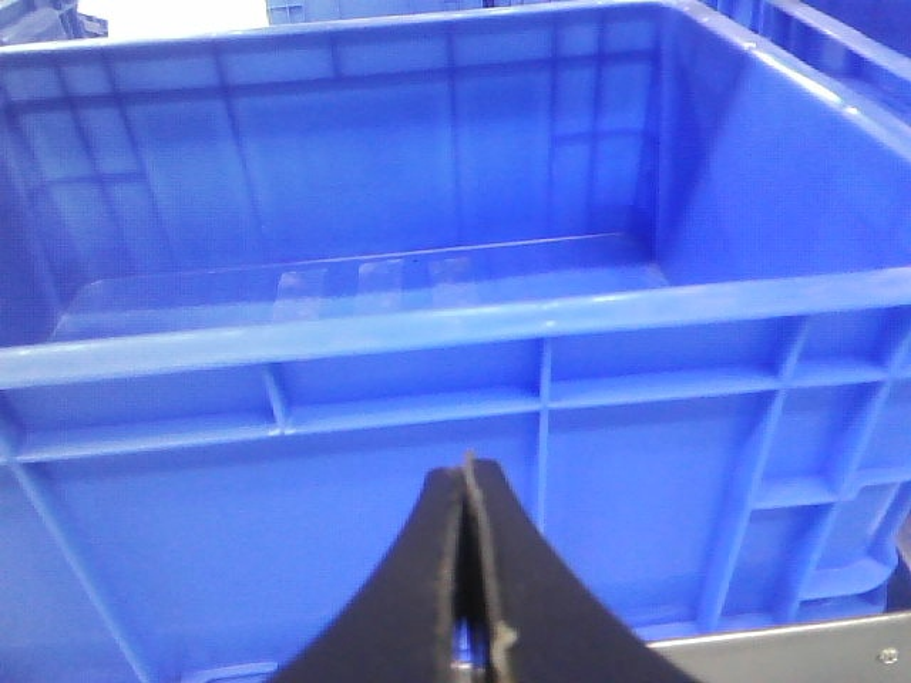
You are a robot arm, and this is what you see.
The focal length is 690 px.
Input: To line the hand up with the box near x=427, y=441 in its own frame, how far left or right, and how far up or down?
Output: 0.009 metres to the left, then 0.022 metres down.
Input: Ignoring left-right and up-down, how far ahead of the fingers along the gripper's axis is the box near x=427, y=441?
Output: 0.063 metres.
